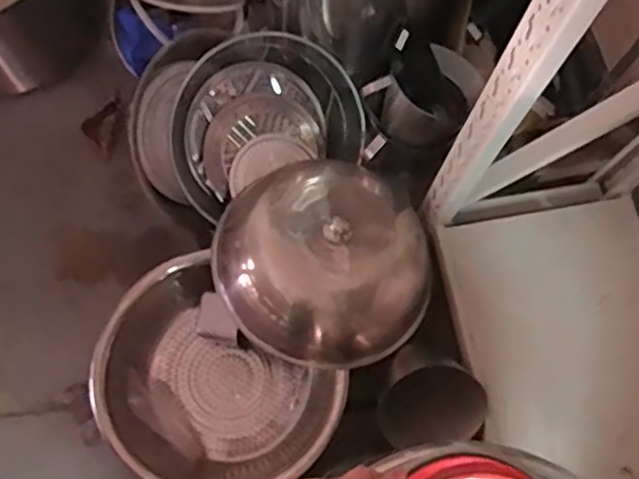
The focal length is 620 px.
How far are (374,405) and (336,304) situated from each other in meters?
0.240

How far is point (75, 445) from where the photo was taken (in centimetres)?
145.7

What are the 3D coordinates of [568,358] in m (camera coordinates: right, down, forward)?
(0.586, 0.282, 1.442)

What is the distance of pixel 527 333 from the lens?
1476 mm

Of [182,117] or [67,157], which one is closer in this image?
[182,117]

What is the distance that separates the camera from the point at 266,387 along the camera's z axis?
151.5 cm

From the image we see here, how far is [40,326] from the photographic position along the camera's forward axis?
61.89 inches

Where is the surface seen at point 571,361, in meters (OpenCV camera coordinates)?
(0.592, 0.288, 1.438)

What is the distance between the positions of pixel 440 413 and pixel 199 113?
0.896m

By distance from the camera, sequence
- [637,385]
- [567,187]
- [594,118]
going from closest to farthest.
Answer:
[594,118] < [637,385] < [567,187]

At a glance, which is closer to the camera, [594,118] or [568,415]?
[594,118]

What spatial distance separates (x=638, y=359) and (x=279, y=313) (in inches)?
32.55

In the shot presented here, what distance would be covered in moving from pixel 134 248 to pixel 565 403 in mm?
1141

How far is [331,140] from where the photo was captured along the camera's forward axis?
5.922 ft

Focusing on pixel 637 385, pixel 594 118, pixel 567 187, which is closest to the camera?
pixel 594 118

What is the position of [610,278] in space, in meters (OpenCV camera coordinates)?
(0.690, 0.093, 1.461)

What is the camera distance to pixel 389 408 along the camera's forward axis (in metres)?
1.310

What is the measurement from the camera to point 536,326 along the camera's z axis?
147.6 centimetres

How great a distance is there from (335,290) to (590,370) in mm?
625

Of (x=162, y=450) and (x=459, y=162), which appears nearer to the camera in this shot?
(x=459, y=162)

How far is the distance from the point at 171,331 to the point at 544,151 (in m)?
0.951

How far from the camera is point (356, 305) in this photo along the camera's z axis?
54.61 inches

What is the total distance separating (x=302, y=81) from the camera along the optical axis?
5.395 feet
